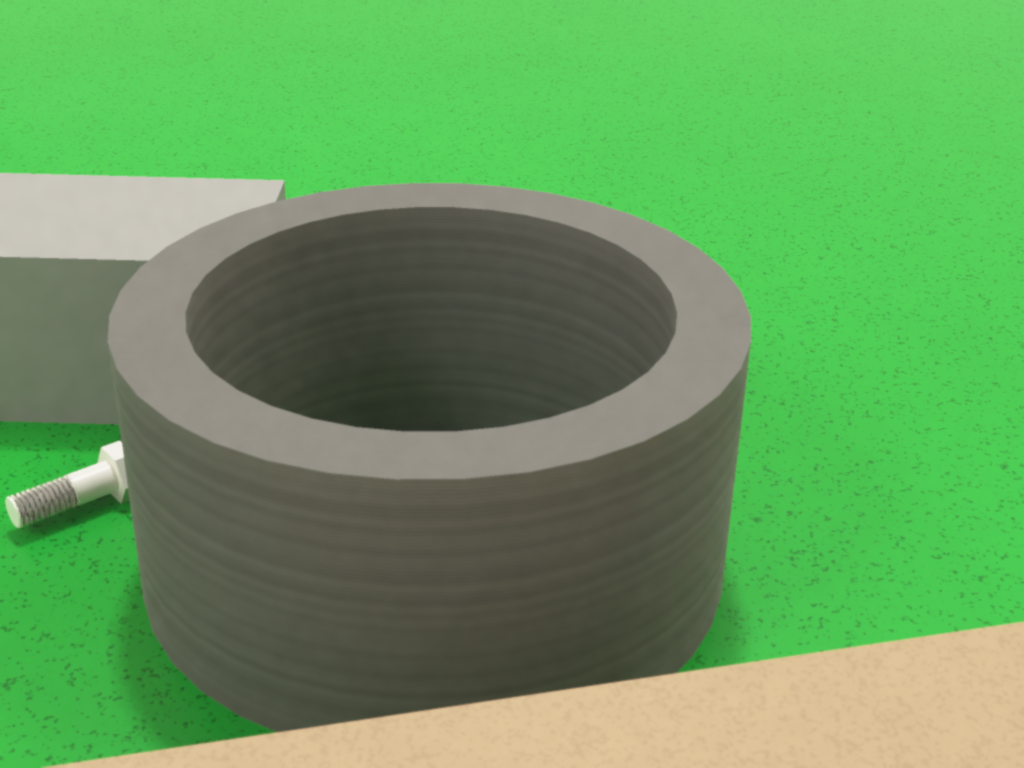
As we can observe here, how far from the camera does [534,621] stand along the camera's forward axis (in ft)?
0.642

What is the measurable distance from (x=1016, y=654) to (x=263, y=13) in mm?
427

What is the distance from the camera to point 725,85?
0.469m

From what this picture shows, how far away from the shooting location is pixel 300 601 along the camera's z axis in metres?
0.194

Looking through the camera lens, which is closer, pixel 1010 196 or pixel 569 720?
pixel 569 720

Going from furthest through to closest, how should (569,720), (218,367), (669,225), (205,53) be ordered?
(205,53), (669,225), (218,367), (569,720)

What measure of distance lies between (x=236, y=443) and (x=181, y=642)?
4.4 centimetres

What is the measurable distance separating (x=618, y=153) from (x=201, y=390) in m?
0.237

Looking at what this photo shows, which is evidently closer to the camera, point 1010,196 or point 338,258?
point 338,258

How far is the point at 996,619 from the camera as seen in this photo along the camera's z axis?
0.234 m

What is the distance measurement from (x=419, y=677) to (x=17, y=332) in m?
0.121

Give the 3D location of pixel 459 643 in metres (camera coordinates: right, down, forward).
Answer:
(-0.007, 0.035, 0.194)

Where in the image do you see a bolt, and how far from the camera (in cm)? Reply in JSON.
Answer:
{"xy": [72, 489], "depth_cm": 25.1}

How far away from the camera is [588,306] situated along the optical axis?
0.835 ft

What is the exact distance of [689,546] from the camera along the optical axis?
0.687ft

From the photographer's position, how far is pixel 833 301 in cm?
33.4

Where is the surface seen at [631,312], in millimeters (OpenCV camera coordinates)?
(20, -12, 245)

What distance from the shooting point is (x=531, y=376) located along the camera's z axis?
26.9cm
